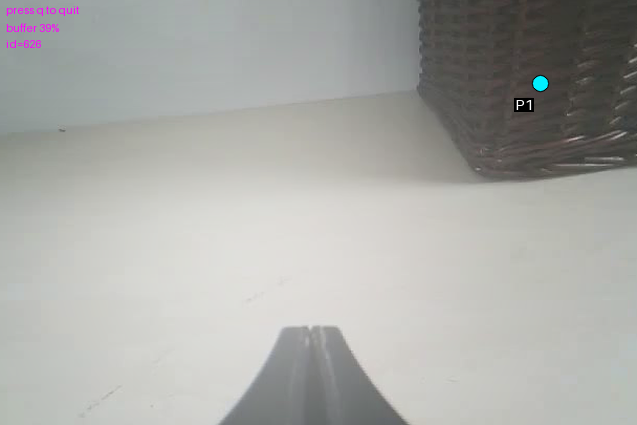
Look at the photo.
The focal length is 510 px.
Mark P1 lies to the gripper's right.
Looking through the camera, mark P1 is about 41 centimeters away.
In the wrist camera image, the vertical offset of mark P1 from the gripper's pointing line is 3 centimeters up.
